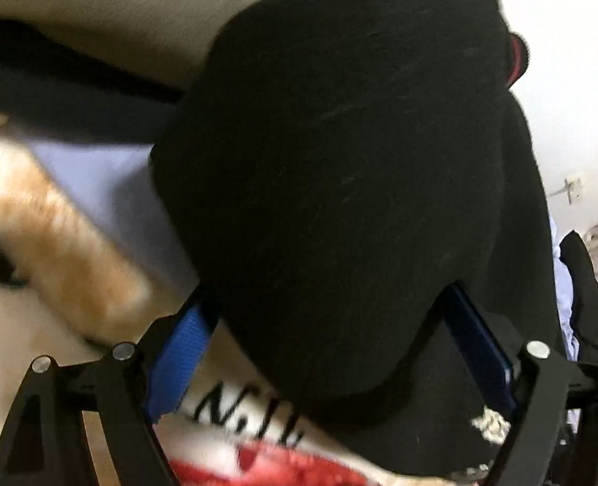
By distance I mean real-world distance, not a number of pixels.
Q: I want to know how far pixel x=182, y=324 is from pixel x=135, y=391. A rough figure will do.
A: 30 mm
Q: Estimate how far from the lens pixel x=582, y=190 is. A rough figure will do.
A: 1044 mm
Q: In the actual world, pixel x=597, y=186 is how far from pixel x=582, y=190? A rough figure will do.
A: 89 mm
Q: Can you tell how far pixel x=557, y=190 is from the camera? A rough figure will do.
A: 1102 mm
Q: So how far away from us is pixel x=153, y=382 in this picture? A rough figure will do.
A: 70 mm
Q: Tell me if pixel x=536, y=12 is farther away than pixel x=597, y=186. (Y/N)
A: N
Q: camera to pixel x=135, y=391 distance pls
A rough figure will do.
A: 66 mm
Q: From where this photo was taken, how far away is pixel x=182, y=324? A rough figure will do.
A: 93 mm
